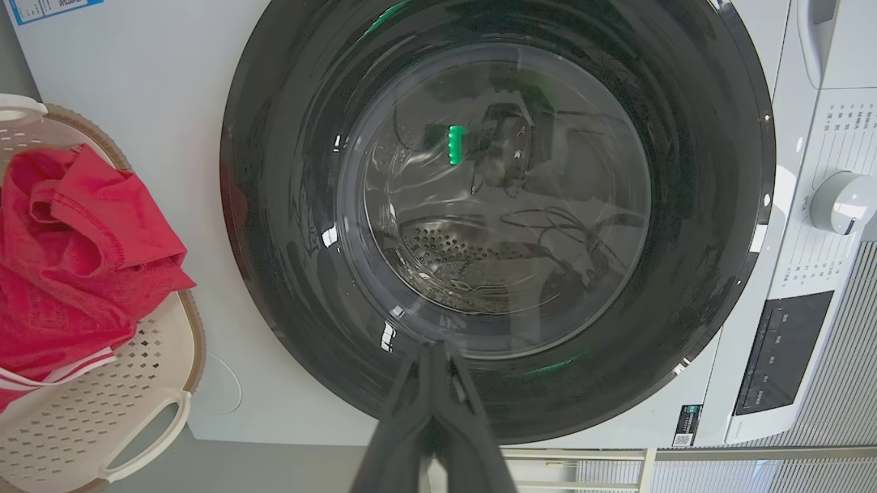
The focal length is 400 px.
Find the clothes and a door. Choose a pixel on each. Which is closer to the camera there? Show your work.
Clothes: at (56, 266), depth ≈ 25.7 cm
Door: at (291, 98), depth ≈ 29.9 cm
Depths: 25.7 < 29.9
Closer to the camera: clothes
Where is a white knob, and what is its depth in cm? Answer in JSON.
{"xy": [845, 201], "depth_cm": 31.4}
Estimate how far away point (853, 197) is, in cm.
31.1
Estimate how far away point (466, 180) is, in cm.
36.4
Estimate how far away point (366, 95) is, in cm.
31.9
